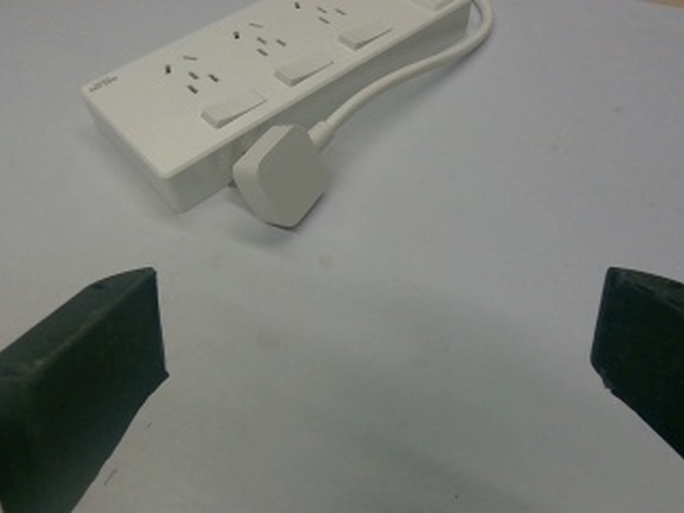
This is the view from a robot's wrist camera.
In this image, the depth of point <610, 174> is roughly 229 millimeters.
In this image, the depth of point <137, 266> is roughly 201 millimeters.
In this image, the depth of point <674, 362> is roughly 77 millimeters.
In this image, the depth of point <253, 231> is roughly 211 millimeters.
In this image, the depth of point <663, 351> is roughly 78 millimeters.
